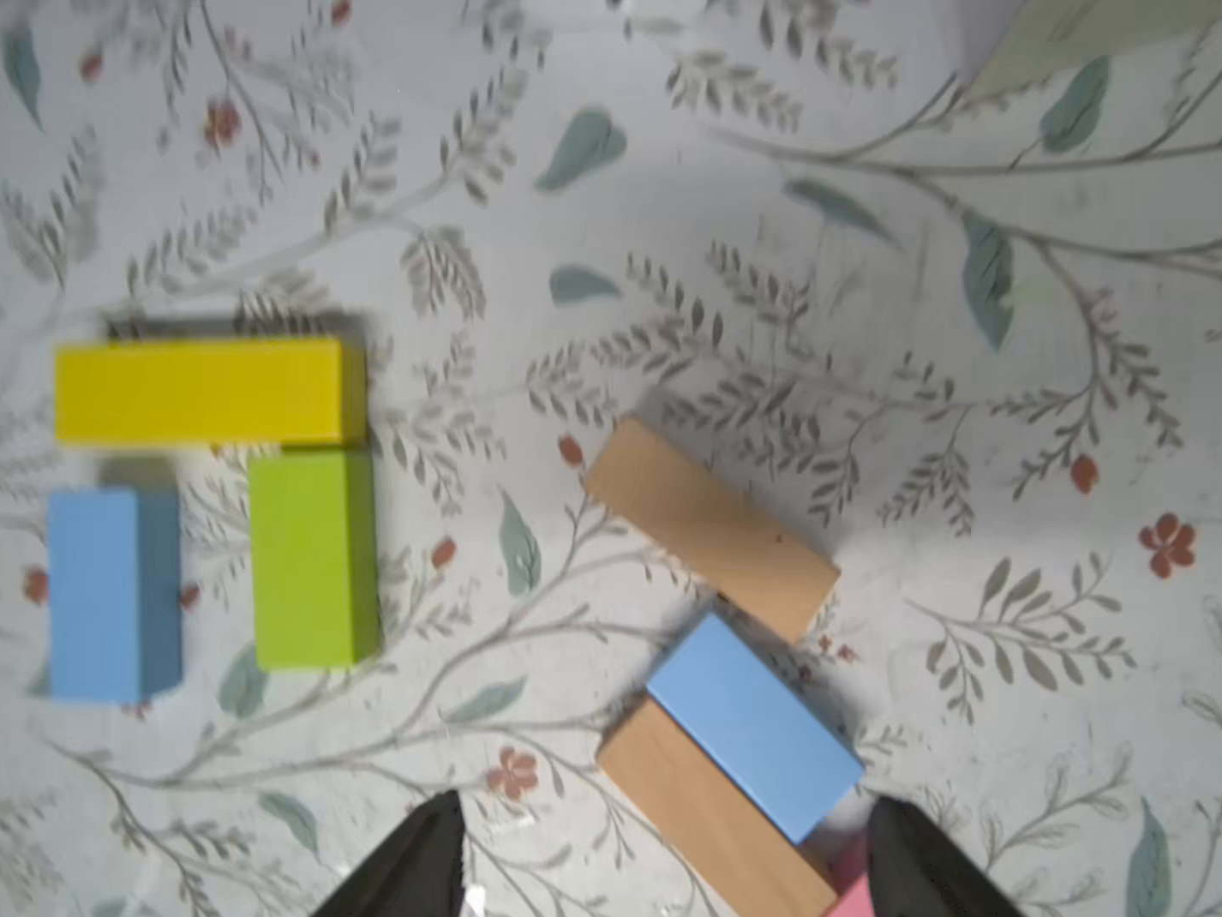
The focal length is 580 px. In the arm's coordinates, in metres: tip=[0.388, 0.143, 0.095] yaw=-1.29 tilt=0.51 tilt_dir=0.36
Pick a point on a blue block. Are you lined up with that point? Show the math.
Blue block: at (722, 694)
Where the gripper would land: (686, 703)
Gap right in the picture ≈ 0.010 m
Gap up in the picture ≈ 0.002 m
Picture right, in the arm's axes = (cos(yaw), sin(yaw)) = (cos(-1.29), sin(-1.29)) = (0.277, -0.961)
Picture up, in the arm's axes = (-sin(yaw), cos(yaw)) = (0.961, 0.277)
Move = gap right × picture right + gap up × picture up = 0.010 × (0.277, -0.961) + 0.002 × (0.961, 0.277) = (0.005, -0.009) m
Target = tip + move = (0.388, 0.143) + (0.005, -0.009) = (0.393, 0.134) m
Length of the move = √(0.005² + (-0.009)²) = 0.010 m
Lined up (within 0.02 m)? 0.010 < 0.02, so yes
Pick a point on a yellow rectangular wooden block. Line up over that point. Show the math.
Yellow rectangular wooden block: at (179, 391)
Where the gripper would land: (686, 703)
Gap right in the picture ≈ -0.153 m
Gap up in the picture ≈ 0.085 m
Picture right, in the arm's axes = (cos(yaw), sin(yaw)) = (cos(-1.29), sin(-1.29)) = (0.277, -0.961)
Picture up, in the arm's axes = (-sin(yaw), cos(yaw)) = (0.961, 0.277)
Move = gap right × picture right + gap up × picture up = -0.153 × (0.277, -0.961) + 0.085 × (0.961, 0.277) = (0.039, 0.171) m
Target = tip + move = (0.388, 0.143) + (0.039, 0.171) = (0.427, 0.314) m
Length of the move = √(0.039² + 0.171²) = 0.175 m
Lined up before the move (within 0.02 m)? 0.175 ≥ 0.02, so no
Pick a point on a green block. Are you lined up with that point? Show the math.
Green block: at (311, 487)
Where the gripper would land: (686, 703)
Gap right in the picture ≈ -0.111 m
Gap up in the picture ≈ 0.058 m
Picture right, in the arm's axes = (cos(yaw), sin(yaw)) = (cos(-1.29), sin(-1.29)) = (0.277, -0.961)
Picture up, in the arm's axes = (-sin(yaw), cos(yaw)) = (0.961, 0.277)
Move = gap right × picture right + gap up × picture up = -0.111 × (0.277, -0.961) + 0.058 × (0.961, 0.277) = (0.025, 0.123) m
Target = tip + move = (0.388, 0.143) + (0.025, 0.123) = (0.413, 0.266) m
Length of the move = √(0.025² + 0.123²) = 0.126 m
Lined up (within 0.02 m)? 0.126 ≥ 0.02, so no
